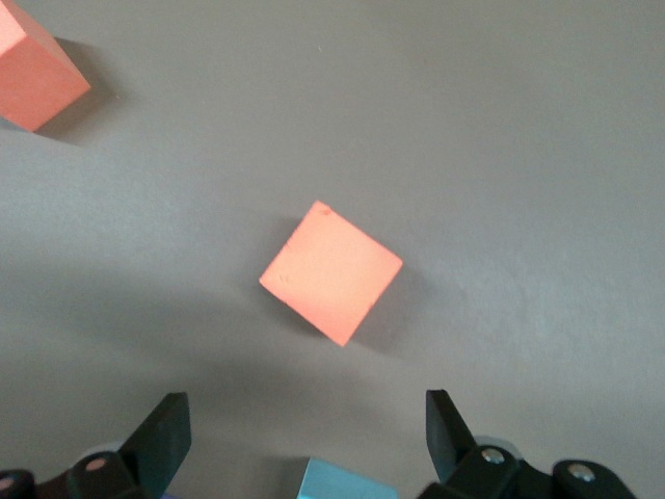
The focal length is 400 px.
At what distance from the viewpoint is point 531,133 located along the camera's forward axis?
11.65 inches

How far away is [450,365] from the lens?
0.28m

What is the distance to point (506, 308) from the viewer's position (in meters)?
0.28

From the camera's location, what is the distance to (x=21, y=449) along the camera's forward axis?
28.7 centimetres

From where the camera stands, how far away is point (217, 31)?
321mm

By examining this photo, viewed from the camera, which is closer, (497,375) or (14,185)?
(497,375)

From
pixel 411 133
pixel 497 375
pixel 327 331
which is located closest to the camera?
pixel 327 331

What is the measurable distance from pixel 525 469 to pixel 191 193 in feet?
0.90

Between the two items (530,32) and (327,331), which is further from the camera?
(530,32)

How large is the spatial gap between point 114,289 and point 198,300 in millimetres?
66

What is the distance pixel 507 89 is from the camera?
0.30 metres

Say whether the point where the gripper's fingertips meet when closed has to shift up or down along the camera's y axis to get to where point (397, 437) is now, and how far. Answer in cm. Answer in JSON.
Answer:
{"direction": "down", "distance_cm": 6.6}

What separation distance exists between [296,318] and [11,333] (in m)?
0.22

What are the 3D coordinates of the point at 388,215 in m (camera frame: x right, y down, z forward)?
(0.039, -0.026, 0.294)

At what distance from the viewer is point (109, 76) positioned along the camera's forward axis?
1.057ft

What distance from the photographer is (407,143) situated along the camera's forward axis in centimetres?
30.0

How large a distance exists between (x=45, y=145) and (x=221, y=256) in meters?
0.17

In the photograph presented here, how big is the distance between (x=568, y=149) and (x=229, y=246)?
0.26m

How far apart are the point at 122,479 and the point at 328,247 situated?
16.0 centimetres

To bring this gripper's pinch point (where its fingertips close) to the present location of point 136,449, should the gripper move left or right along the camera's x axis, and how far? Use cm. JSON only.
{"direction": "left", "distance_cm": 4.5}

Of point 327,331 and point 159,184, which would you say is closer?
point 327,331

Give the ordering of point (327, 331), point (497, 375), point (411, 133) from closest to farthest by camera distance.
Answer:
point (327, 331)
point (497, 375)
point (411, 133)

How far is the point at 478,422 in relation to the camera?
0.27 meters

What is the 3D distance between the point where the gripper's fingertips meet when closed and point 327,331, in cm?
6.8

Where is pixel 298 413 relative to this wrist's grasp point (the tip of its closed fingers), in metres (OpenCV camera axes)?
(-0.014, 0.051, 0.111)

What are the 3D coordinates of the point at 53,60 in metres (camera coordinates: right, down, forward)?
(-0.202, -0.137, 0.287)

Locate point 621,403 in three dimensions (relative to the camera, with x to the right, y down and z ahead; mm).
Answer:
(193, 103, 268)
